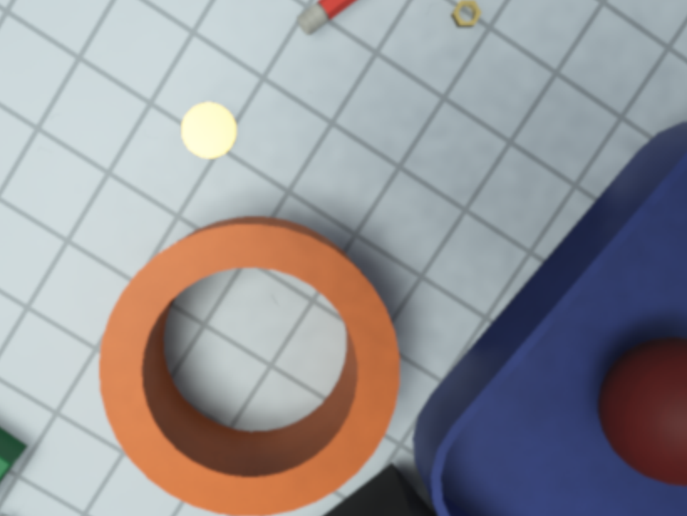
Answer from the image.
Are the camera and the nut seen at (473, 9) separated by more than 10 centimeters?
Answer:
yes
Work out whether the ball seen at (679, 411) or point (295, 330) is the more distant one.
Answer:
point (295, 330)
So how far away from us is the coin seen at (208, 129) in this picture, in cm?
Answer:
29.2
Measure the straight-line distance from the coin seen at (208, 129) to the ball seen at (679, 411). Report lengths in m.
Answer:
0.202
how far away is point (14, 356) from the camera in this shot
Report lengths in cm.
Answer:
29.8
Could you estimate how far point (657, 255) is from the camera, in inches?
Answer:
12.3
